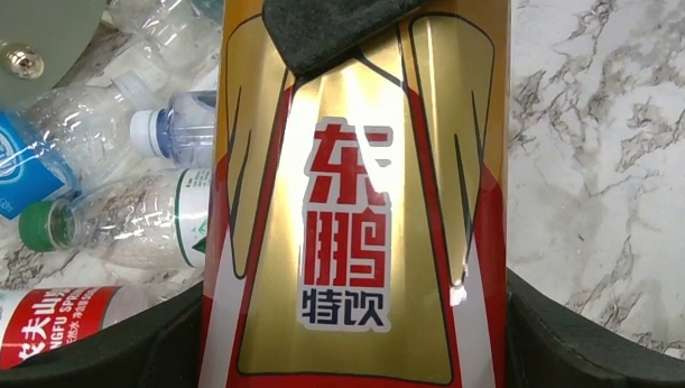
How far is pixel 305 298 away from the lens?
9.1 cm

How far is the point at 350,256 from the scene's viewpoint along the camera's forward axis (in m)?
0.09

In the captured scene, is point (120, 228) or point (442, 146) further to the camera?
point (120, 228)

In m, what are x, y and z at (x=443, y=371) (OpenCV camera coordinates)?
(0.019, 0.033, 0.089)

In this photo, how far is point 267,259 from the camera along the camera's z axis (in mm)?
93

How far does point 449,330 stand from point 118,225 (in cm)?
31.6

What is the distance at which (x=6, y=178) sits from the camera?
310mm

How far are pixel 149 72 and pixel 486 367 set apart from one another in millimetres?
378

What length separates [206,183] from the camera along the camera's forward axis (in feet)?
0.97

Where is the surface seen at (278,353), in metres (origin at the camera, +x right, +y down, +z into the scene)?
(-0.012, 0.030, 0.091)

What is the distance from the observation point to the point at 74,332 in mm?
266

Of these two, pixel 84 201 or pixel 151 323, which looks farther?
pixel 84 201

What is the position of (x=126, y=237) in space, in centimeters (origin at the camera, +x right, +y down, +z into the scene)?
(-14.9, 3.0, 35.0)

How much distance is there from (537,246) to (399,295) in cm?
27.7

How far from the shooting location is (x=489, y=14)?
0.314 ft

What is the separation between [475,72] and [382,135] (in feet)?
0.07

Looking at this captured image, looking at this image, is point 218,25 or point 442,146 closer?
point 442,146

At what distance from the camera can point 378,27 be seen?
3.32 inches

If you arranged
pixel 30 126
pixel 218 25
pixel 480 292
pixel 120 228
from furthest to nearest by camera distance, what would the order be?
pixel 218 25 > pixel 120 228 > pixel 30 126 > pixel 480 292

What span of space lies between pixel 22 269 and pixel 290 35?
34.1 cm

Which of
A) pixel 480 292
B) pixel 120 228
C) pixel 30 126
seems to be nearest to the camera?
pixel 480 292

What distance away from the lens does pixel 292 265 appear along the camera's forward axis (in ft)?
0.30
